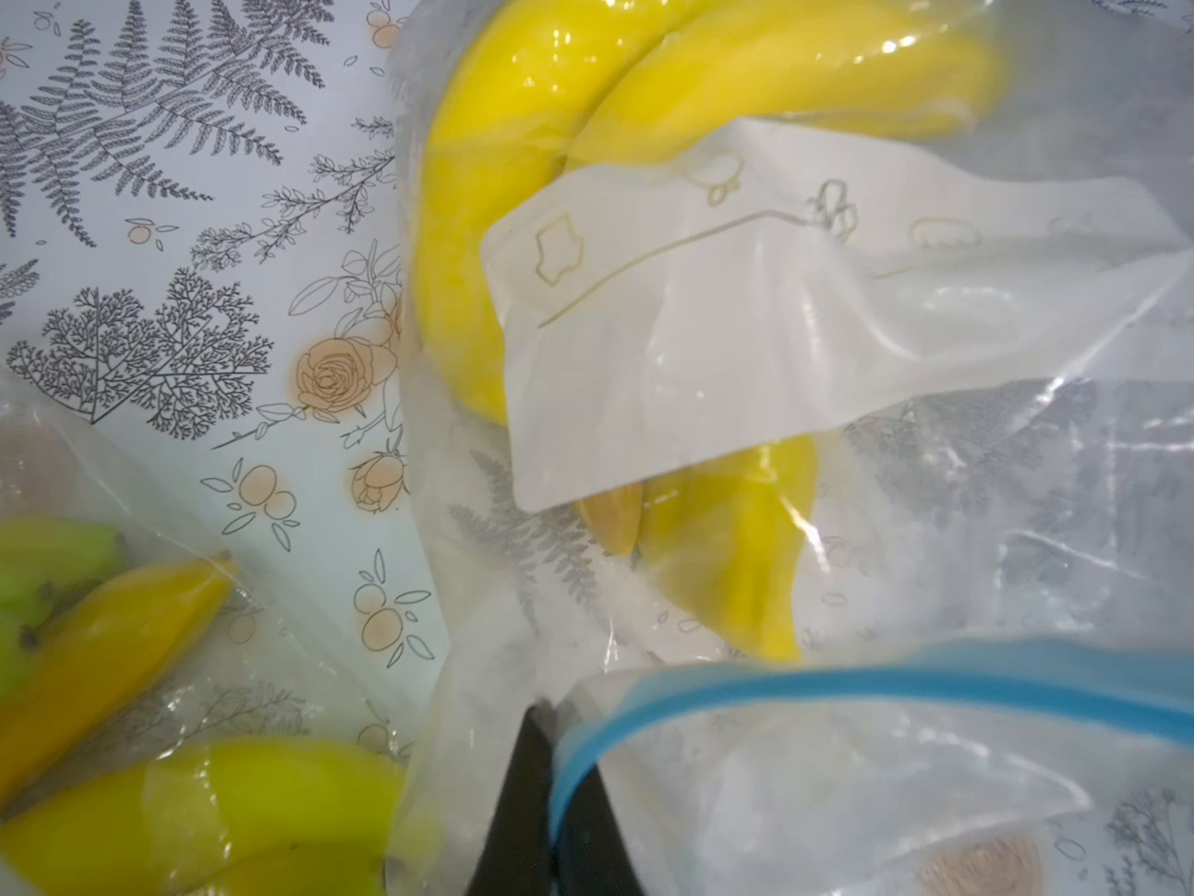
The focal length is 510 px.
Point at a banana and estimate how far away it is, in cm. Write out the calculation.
Pixel: (136, 623)
Edges: (47, 636), (111, 714)
Size in the image = √((111 − 47)² + (714 − 636)²) = 101 px
Real size ≈ 2.4 cm
Distance = focal length × real size ÷ size in the image = 510 × 2.4 ÷ 101 = 12.1 cm
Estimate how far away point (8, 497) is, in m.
0.164
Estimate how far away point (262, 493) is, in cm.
17.0
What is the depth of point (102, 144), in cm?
19.6
